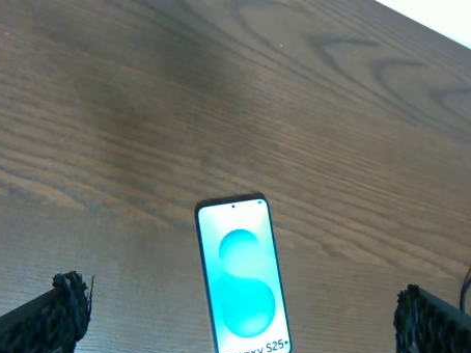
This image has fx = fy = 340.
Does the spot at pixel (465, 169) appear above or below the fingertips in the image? Above.
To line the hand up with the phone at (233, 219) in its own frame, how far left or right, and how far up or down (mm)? 8 mm left, then 99 mm down.
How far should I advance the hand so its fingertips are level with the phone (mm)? 209 mm.
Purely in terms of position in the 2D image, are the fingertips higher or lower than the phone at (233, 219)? Lower.
